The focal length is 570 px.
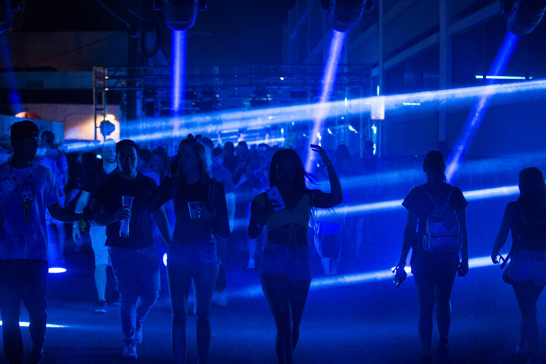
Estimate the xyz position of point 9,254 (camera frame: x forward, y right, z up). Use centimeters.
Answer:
(413, -190, -52)

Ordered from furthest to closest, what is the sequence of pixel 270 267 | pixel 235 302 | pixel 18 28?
pixel 18 28 → pixel 235 302 → pixel 270 267

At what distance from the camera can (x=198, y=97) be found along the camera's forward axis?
2344 centimetres

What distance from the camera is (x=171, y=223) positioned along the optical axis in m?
7.94

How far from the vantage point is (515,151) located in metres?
10.8

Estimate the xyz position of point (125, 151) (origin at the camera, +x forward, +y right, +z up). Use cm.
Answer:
(486, -126, 26)

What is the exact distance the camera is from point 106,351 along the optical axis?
5.26 meters

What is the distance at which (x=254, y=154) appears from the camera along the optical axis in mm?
10453

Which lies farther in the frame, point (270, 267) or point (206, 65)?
point (206, 65)

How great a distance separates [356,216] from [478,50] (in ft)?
16.6

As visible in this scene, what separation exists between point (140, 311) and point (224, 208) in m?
1.38

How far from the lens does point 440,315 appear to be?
16.0 feet

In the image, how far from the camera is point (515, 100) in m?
10.8

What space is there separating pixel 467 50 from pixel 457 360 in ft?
32.2

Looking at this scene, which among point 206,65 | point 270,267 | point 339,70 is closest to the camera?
point 270,267

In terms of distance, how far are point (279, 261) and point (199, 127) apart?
81.1ft

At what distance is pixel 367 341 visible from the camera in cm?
567

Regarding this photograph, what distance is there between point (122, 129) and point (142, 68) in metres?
8.61

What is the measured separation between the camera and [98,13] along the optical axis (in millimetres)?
39406

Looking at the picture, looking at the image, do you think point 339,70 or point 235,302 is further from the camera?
point 339,70

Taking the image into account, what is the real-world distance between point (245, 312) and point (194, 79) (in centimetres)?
1522

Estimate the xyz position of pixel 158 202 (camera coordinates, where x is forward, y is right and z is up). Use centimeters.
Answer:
(454, -91, -16)

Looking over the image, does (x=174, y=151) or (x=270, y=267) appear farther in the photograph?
(x=174, y=151)
